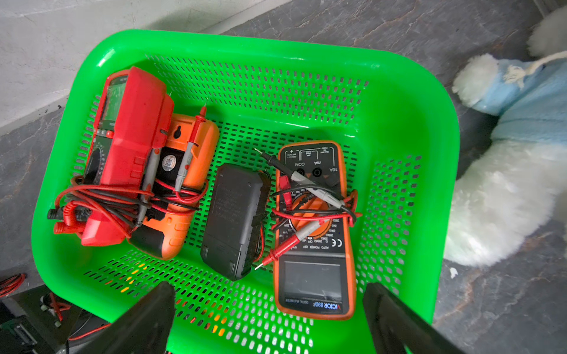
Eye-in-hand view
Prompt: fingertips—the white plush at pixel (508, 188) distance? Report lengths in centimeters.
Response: 21.5 cm.

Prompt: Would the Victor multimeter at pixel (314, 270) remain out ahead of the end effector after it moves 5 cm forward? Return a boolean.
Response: True

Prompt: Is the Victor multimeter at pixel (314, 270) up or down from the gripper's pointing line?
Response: Down.

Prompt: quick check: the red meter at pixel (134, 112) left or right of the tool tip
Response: Left.

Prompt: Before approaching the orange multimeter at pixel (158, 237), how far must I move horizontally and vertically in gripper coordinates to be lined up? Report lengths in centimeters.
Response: Left: 13.5 cm, down: 7.4 cm.

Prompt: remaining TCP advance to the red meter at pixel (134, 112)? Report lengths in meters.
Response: 0.139 m.

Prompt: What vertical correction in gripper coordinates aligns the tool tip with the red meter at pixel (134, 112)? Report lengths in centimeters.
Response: Up: 5.4 cm.

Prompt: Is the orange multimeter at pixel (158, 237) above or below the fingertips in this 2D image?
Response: Above.

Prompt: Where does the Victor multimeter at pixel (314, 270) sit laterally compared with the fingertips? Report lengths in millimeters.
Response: Right: 39 mm.

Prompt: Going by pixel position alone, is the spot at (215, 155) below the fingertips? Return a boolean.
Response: False.

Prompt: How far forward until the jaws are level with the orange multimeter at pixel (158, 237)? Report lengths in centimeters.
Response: 11.3 cm.

